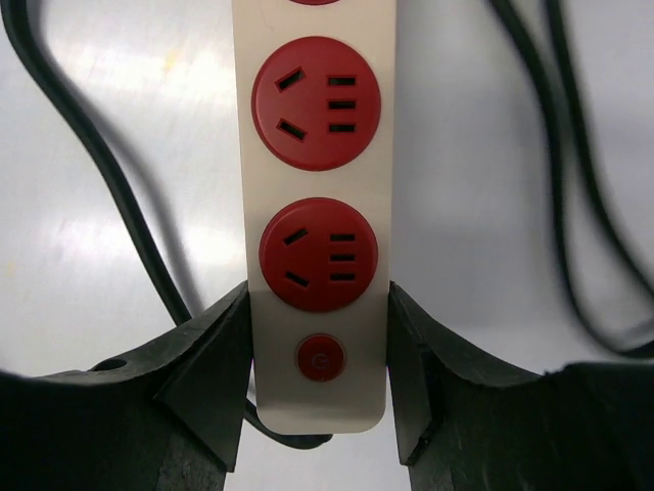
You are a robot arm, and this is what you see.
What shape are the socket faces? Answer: round
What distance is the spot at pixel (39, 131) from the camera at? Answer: approximately 14.6 cm
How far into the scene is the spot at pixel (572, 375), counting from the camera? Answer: approximately 3.4 cm
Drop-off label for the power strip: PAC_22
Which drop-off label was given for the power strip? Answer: The drop-off label for the power strip is PAC_22.
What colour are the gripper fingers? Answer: black
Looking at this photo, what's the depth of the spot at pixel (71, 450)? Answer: approximately 4.9 cm
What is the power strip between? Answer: The power strip is between the two gripper fingers.
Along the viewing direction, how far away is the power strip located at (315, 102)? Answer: approximately 10.6 cm
